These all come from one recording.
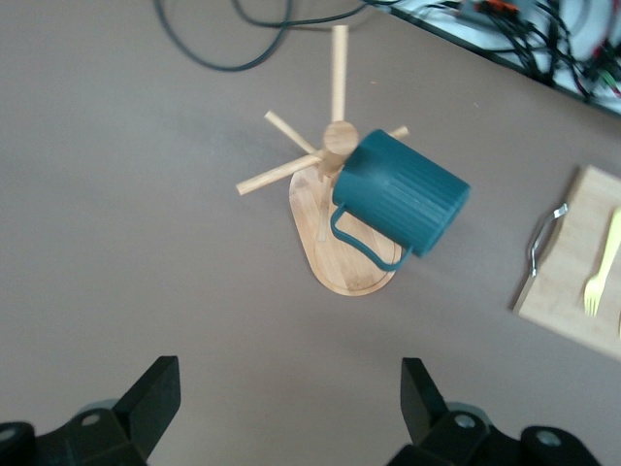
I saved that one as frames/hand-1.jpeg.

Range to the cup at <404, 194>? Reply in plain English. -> 31.0 cm, roughly.
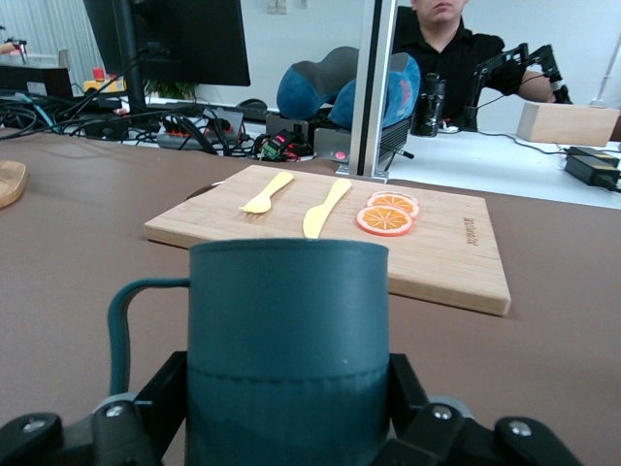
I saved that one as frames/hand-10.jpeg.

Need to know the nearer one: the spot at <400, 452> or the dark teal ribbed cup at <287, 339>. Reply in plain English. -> The spot at <400, 452> is nearer.
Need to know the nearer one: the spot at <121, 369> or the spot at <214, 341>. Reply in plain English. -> It looks like the spot at <214, 341> is nearer.
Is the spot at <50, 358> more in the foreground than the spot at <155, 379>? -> no
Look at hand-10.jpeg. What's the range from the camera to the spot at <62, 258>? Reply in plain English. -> The depth is 32.9 cm.
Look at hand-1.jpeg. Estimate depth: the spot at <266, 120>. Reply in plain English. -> It's roughly 54.9 cm from the lens.
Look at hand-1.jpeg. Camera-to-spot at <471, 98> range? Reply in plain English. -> Approximately 55.0 cm.
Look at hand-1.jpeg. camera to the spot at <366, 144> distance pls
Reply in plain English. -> I'd say 31.9 cm.
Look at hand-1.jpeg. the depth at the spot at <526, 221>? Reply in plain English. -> The depth is 56.4 cm.
